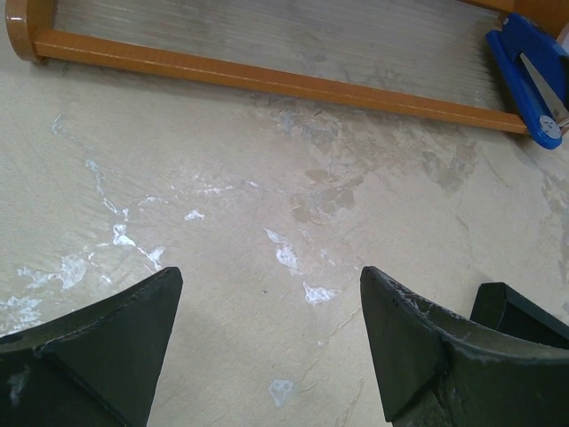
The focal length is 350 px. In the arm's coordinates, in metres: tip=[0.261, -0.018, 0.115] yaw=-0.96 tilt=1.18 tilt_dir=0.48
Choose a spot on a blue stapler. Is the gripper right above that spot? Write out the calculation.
Blue stapler: pixel (529, 75)
Spot straight below the gripper: (230, 297)
Error right in the picture ≈ 0.291 m
Error up in the picture ≈ 0.229 m
Picture right, in the arm's axes = (cos(yaw), sin(yaw)) = (cos(-0.96), sin(-0.96)) = (0.574, -0.819)
Picture up, in the arm's axes = (-sin(yaw), cos(yaw)) = (0.819, 0.574)
Move = error right × picture right + error up × picture up = 0.291 × (0.574, -0.819) + 0.229 × (0.819, 0.574) = (0.355, -0.107) m
Target = tip + move = (0.261, -0.018) + (0.355, -0.107) = (0.616, -0.125) m
Length of the move = √(0.355² + (-0.107)²) = 0.371 m
Lined up (within 0.02 m)? 0.371 ≥ 0.02, so no
